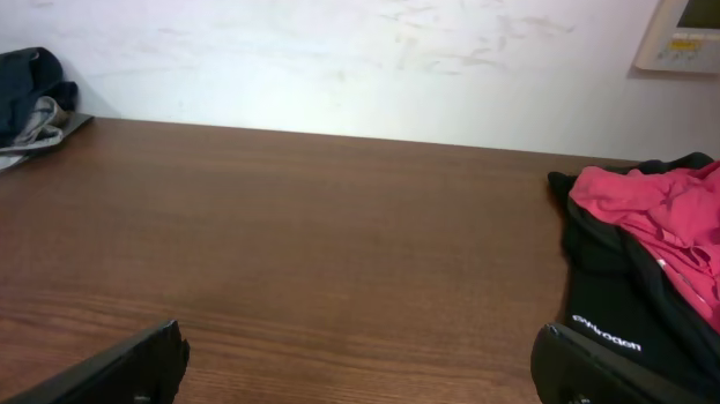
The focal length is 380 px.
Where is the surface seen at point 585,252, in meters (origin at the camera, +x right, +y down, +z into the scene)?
(0.228, 0.051, 0.377)

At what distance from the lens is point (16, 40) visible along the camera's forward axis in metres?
0.582

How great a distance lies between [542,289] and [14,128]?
664 mm

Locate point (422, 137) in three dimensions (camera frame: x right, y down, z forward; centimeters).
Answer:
(10.2, -10.5, 61.5)

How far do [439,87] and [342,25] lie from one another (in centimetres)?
16.8

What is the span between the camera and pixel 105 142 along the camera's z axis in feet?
1.848

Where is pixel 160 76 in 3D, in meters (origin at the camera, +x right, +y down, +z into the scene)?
(-0.319, -0.200, 0.594)

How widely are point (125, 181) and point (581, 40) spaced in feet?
2.092

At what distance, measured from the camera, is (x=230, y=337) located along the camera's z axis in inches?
11.30

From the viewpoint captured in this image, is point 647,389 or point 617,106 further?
point 617,106

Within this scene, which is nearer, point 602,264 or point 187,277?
point 187,277

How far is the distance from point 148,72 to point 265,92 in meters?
0.189

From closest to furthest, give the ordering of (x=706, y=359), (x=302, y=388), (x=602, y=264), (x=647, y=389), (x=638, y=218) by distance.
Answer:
1. (x=647, y=389)
2. (x=302, y=388)
3. (x=706, y=359)
4. (x=602, y=264)
5. (x=638, y=218)

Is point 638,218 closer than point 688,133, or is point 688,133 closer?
point 638,218

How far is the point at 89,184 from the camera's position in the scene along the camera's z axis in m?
0.464

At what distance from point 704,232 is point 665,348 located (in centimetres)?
14.1

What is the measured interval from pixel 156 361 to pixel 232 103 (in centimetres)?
58.7

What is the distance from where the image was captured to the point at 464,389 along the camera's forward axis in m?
0.261

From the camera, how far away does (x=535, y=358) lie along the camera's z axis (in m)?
0.095

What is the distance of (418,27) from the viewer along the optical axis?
526mm

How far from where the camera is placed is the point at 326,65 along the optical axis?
0.565 metres

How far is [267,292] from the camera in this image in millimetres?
328

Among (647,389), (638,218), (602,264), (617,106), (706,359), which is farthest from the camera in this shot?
(617,106)
